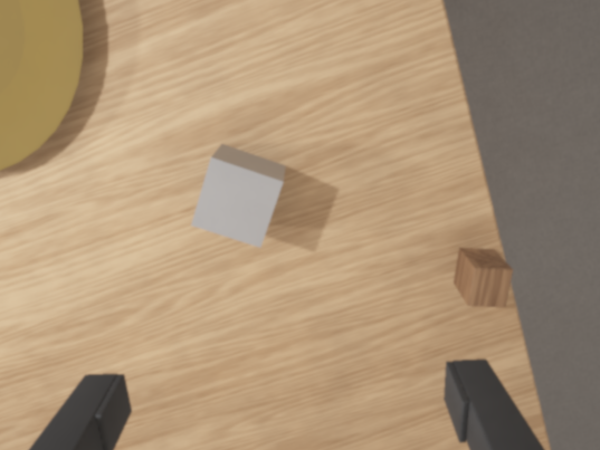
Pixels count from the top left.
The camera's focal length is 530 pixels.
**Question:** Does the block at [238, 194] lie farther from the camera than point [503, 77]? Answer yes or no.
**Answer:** no

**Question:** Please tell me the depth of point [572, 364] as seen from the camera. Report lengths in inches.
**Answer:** It's about 54 inches away.

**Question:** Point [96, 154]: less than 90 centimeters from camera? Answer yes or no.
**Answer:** yes

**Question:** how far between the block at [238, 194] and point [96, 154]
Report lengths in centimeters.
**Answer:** Around 14 centimeters, point to point.

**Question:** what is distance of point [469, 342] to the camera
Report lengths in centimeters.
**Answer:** 50 centimeters.

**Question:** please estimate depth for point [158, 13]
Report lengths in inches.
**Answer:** Looks like 16 inches.

